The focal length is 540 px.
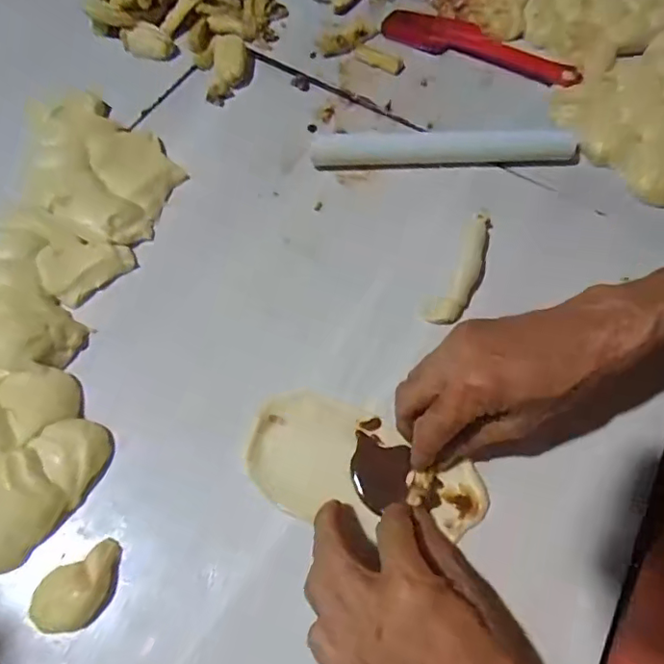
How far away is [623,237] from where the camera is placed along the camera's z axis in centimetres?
46.4

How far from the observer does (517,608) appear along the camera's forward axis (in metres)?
0.40

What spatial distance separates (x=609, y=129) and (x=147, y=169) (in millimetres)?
415

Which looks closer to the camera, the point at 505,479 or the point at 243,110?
the point at 505,479

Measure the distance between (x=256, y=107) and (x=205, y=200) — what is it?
11.6 centimetres

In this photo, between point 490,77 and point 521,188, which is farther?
point 490,77

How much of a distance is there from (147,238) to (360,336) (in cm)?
19.1

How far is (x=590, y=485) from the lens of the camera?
418mm

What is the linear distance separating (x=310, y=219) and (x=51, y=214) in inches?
7.91

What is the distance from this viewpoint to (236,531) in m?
0.44

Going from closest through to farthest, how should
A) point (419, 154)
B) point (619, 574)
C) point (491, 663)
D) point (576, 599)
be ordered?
point (491, 663) → point (619, 574) → point (576, 599) → point (419, 154)

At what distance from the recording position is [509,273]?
0.49 meters

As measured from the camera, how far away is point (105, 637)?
0.34 metres

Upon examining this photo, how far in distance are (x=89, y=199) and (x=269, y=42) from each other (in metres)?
0.25

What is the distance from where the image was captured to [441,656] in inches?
9.73

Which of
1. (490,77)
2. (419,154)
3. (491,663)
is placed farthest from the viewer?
(490,77)

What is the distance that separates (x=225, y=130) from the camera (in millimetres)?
484

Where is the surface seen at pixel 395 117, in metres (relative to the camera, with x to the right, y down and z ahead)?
(0.059, -0.200, 0.502)

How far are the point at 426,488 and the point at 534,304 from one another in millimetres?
237

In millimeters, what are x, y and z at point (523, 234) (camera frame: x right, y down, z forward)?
(169, -86, 474)

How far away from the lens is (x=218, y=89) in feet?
1.65

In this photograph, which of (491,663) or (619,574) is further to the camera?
(619,574)

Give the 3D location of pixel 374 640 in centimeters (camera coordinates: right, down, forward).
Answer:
(2.0, 14.5, 25.2)
